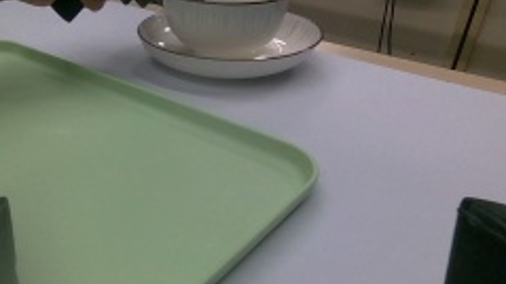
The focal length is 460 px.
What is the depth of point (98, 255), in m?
0.228
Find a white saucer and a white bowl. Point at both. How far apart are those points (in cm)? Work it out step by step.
White saucer: pixel (267, 62), depth ~ 38.7 cm
White bowl: pixel (225, 24), depth ~ 39.5 cm
Gap in the image plane ~ 4.9 cm
Depth gap = 39.5 - 38.7 = 0.8 cm
Straight-line distance = sqrt(gap in the image plane**2 + depth gap**2) = sqrt(4.9**2 + 0.8**2) = 5.0 cm
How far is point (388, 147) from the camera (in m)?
0.323
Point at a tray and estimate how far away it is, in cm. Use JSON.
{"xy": [149, 189], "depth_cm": 27.3}
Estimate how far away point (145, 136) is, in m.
0.323
